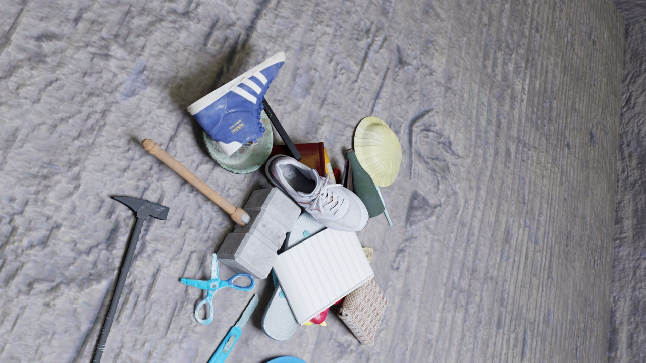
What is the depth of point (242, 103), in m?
0.817
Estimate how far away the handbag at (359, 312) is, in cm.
106.8
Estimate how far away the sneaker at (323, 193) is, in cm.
89.6
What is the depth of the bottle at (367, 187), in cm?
112.0
